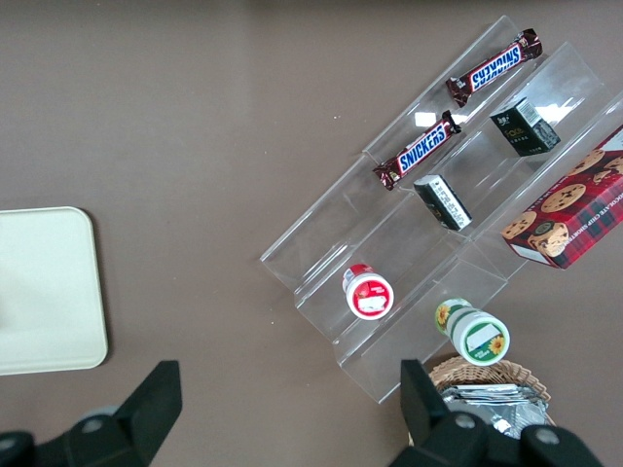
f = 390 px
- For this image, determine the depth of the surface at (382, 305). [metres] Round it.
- The camera is 0.41 m from the surface at (382, 305).
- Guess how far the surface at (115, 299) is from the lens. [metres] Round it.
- 0.61 m from the camera.
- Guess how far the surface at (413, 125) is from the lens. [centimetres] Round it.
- I'd estimate 59 cm.
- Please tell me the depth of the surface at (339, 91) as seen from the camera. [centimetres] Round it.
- 58 cm.
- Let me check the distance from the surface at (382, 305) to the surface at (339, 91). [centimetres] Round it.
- That's roughly 34 cm.
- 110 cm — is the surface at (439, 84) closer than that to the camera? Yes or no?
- yes
